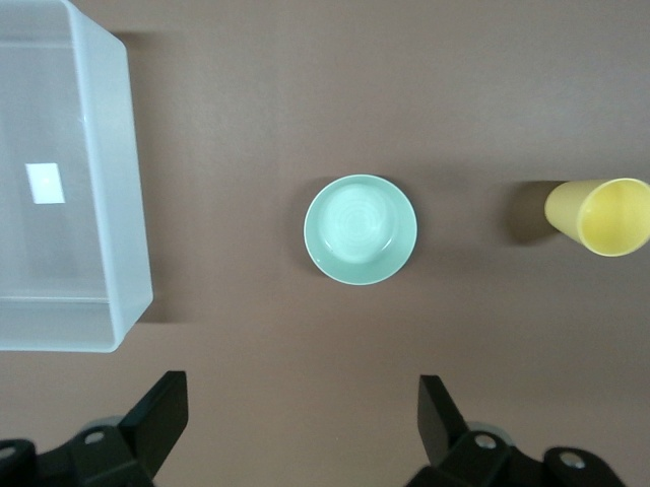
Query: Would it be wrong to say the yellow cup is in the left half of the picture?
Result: yes
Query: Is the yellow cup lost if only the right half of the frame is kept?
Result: no
